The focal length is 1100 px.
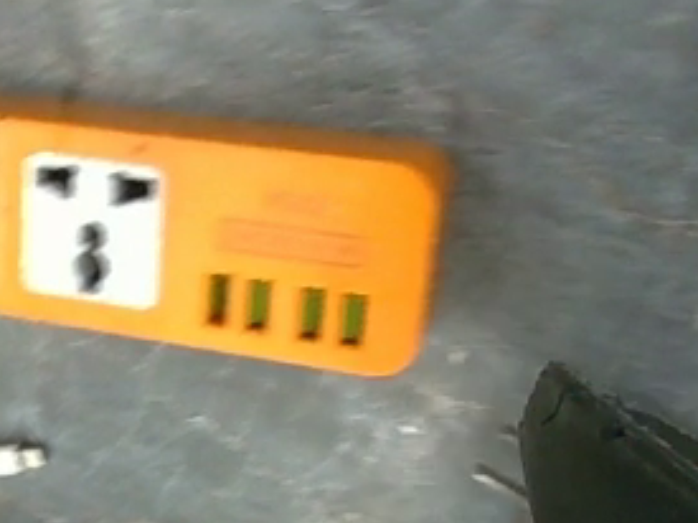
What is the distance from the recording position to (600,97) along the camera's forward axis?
10.04 inches

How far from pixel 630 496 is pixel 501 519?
17.8 cm

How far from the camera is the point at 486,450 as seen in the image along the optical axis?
282 millimetres

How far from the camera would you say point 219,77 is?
0.269 metres

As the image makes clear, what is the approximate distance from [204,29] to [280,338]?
79 millimetres

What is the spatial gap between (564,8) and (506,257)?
0.059 meters

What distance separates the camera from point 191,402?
29.4cm

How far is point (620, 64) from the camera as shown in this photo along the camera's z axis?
0.252m

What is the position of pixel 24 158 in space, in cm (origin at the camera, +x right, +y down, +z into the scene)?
(-7.7, -2.4, 25.1)

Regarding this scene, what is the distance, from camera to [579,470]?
0.427 feet

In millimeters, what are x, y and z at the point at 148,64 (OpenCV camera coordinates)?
(-51, -49, 271)

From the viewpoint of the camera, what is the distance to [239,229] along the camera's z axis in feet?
0.803

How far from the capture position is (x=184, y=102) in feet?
0.893

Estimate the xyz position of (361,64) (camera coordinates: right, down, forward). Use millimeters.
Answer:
(2, -47, 262)

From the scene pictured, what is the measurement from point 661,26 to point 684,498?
0.551 ft

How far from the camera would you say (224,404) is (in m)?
0.292
